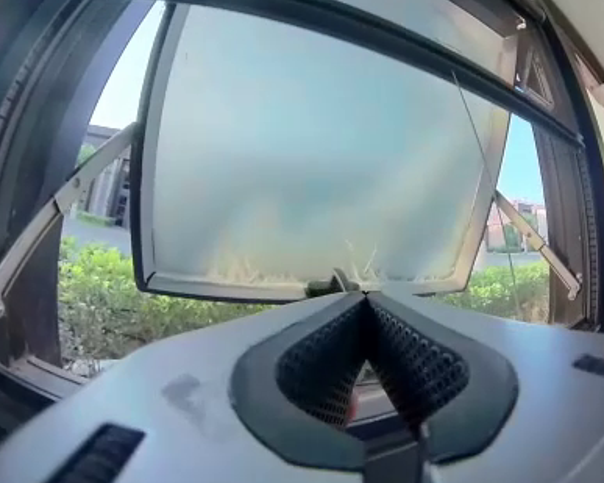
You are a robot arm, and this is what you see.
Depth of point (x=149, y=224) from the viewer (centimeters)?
approx. 43.1 cm
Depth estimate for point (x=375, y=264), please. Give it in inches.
approx. 21.6 in
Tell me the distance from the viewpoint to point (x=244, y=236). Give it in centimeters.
approx. 47.3 cm
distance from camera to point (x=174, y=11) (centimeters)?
approx. 26.1 cm
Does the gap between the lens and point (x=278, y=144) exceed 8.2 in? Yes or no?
yes
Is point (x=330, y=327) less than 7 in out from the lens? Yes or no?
yes
